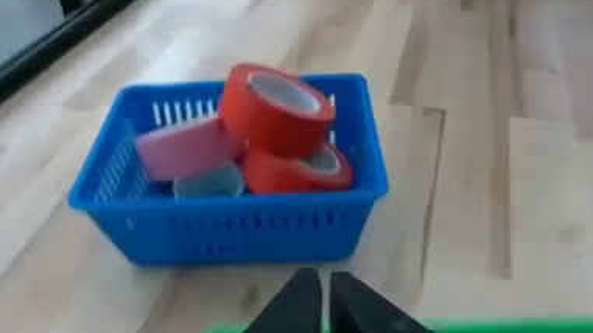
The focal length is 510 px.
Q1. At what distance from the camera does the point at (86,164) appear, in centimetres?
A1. 25.5 cm

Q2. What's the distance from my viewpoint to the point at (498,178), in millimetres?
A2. 312 mm

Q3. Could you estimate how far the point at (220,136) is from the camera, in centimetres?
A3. 27.5 cm

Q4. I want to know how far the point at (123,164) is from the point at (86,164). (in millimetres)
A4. 35 mm

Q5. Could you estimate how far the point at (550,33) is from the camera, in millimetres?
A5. 463 mm

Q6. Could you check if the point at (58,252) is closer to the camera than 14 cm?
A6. no

